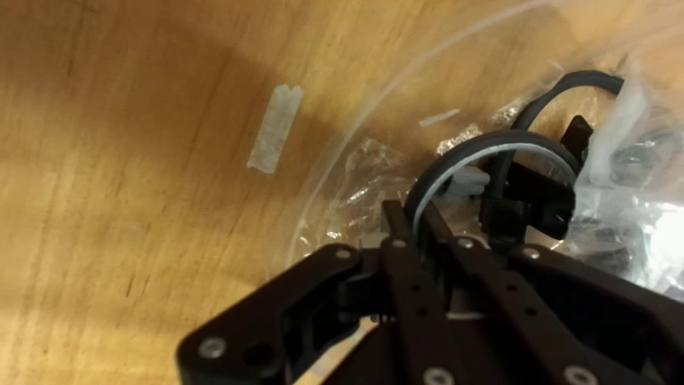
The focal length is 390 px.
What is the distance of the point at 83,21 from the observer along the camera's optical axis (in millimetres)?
144

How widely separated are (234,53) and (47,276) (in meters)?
0.128

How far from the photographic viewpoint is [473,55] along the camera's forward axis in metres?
0.202

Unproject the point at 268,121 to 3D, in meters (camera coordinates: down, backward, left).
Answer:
(-0.034, -0.180, 0.034)

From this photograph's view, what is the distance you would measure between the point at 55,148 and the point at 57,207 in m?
0.025

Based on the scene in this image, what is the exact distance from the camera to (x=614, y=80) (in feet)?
0.736

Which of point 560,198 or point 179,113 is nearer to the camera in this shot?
point 179,113

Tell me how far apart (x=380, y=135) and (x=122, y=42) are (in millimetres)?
119

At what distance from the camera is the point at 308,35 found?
6.77 inches

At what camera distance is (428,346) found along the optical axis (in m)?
0.075

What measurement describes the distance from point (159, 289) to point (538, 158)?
0.678 feet

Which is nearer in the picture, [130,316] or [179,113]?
[179,113]

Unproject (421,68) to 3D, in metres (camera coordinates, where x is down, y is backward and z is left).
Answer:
(-0.063, -0.195, -0.039)

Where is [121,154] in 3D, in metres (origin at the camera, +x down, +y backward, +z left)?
(-0.017, -0.165, 0.093)

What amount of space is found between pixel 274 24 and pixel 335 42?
0.028m

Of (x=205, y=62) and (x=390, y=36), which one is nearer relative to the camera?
(x=205, y=62)

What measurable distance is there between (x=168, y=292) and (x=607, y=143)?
23.4 centimetres

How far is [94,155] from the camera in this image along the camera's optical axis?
0.162 m

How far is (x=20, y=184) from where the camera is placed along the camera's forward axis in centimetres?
15.7

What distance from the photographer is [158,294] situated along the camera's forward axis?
0.193 metres

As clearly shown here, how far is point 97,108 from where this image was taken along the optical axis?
15.6 centimetres
